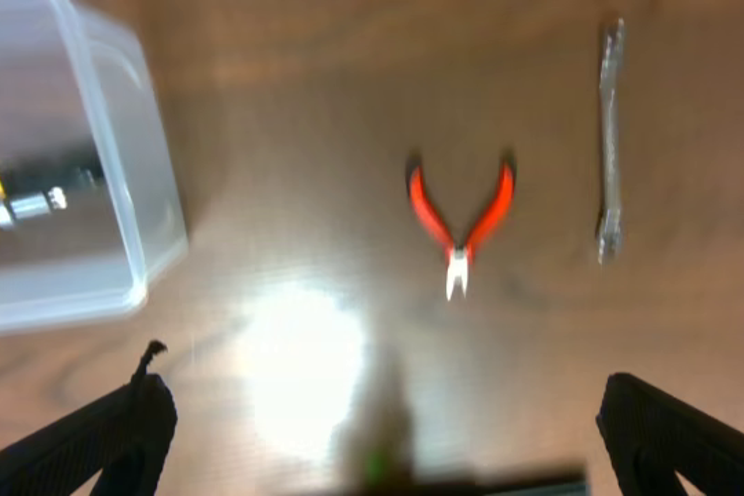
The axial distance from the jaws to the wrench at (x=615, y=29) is 28.3 cm.
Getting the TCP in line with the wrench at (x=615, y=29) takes 16.4 cm to the right and 8.1 cm up.
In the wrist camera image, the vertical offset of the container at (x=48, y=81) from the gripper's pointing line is 4.6 cm up.
